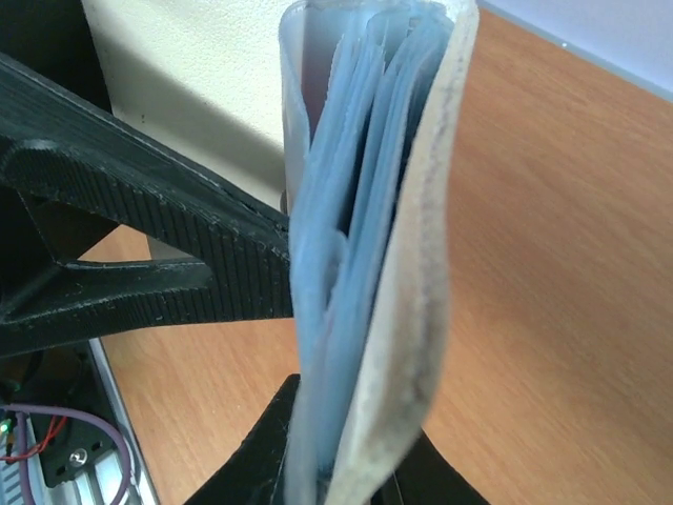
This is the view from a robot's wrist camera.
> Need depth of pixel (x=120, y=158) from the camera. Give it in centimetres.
6.0 centimetres
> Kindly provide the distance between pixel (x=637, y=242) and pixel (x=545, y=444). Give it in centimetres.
22.5 centimetres
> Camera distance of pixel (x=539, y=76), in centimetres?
55.0 centimetres
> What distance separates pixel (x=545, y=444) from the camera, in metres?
0.335 metres
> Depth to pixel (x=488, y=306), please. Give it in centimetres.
40.1 centimetres
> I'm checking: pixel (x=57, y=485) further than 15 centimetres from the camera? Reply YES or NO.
YES
